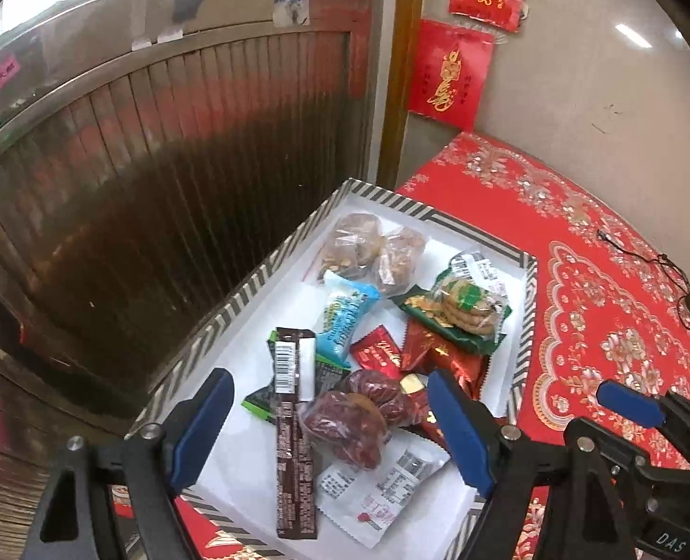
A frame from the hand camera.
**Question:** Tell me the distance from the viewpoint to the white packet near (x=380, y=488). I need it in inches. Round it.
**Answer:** 6

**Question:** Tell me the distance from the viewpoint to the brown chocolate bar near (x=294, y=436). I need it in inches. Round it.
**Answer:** 6

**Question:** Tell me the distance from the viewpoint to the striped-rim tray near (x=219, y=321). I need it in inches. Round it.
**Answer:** 8

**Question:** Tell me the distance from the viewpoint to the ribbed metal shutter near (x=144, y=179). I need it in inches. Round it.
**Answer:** 10

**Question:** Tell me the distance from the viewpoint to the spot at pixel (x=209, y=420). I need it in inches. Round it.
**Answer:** 3

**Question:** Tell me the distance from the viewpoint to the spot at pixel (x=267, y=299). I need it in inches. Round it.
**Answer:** 10

